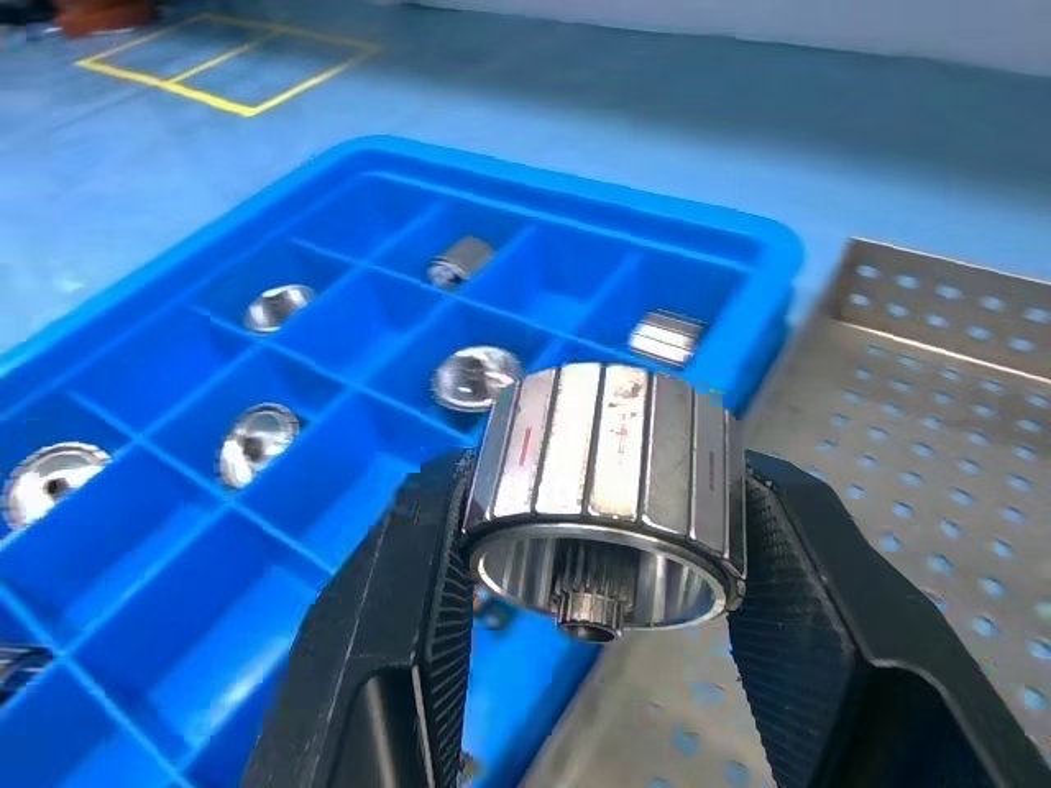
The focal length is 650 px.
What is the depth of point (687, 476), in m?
0.073
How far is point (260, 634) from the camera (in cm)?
22.0
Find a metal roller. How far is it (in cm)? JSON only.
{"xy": [603, 524], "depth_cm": 6.9}
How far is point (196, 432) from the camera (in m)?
0.251
